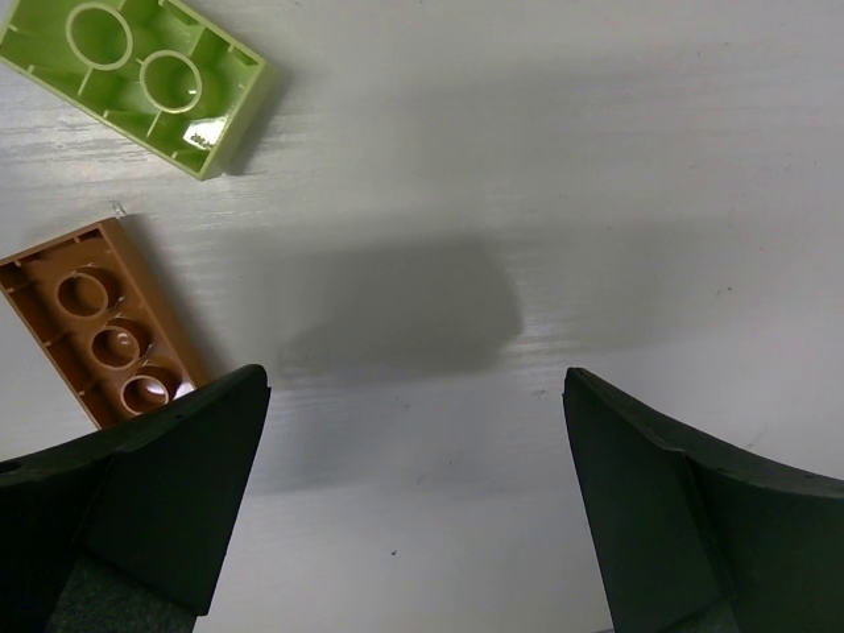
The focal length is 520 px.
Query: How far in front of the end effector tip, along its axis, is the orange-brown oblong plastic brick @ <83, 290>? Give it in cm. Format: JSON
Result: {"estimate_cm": 1.1}
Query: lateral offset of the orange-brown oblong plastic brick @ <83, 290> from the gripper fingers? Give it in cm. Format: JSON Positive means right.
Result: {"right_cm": -8.8}
